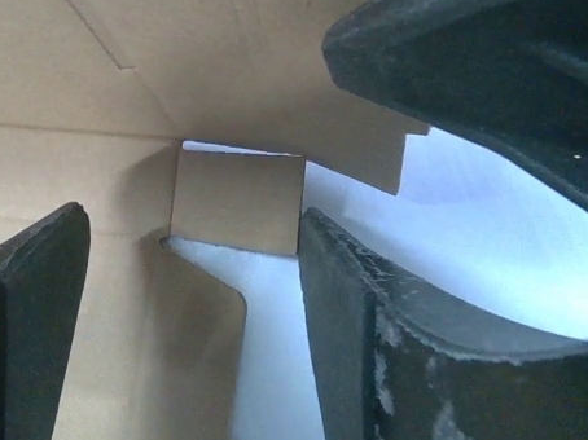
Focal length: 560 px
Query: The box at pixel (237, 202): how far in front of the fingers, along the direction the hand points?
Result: 1.0 cm
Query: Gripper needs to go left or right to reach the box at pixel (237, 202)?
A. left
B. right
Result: B. right
